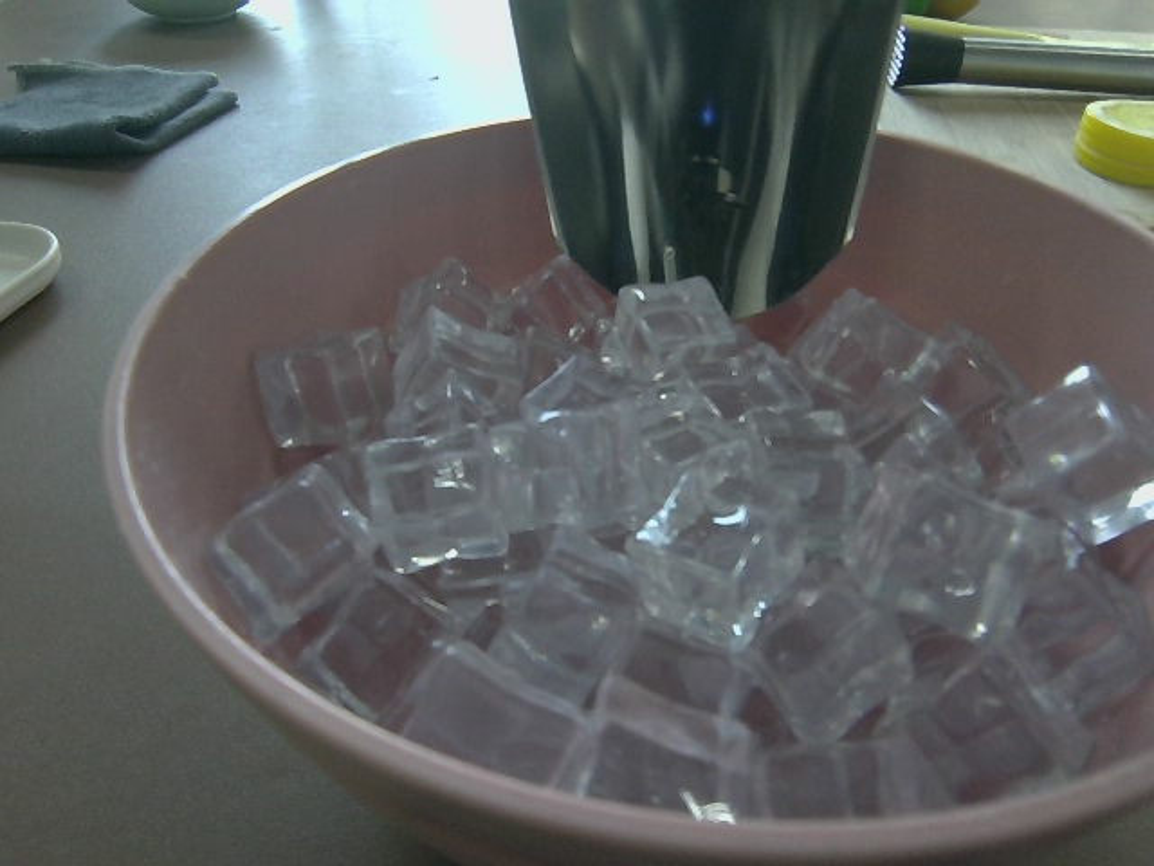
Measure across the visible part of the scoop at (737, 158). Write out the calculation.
Real span ≈ 7.7 cm
Opposite edges: (541, 158), (868, 158)
Span in the image = 868 - 541 = 327 px
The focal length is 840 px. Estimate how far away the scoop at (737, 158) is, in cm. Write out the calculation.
Distance from the camera = focal length · real span / span in the image = 840 · 7.7 / 327 = 19.8 cm
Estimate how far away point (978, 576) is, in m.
0.136
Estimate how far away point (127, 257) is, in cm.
36.8
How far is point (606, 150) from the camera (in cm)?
19.4
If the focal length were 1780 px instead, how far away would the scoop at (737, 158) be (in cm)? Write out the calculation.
Distance from the camera = focal length · real span / span in the image = 1780 · 7.7 / 327 = 41.9 cm
